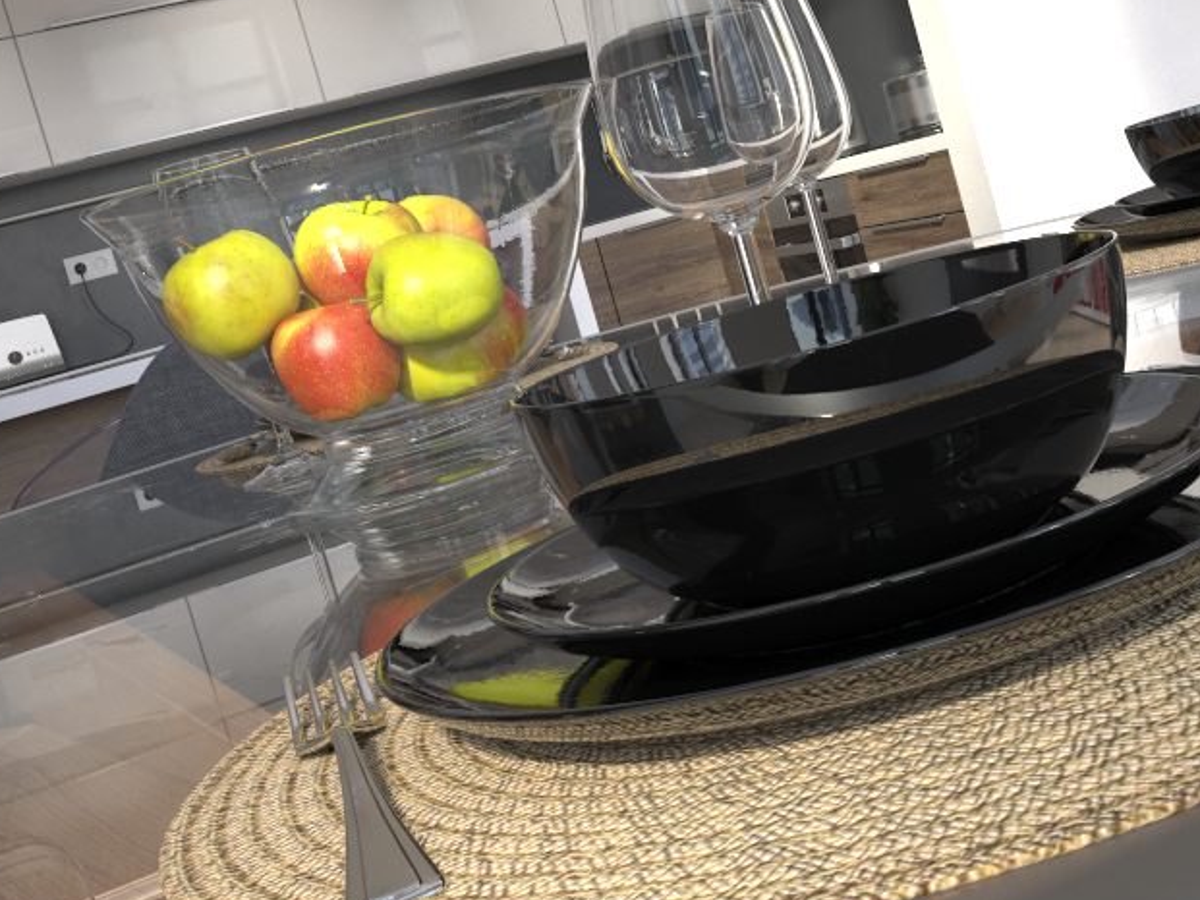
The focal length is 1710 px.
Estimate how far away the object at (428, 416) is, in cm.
144.9
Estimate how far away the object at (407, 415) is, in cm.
144.5
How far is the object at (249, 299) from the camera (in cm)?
115.7
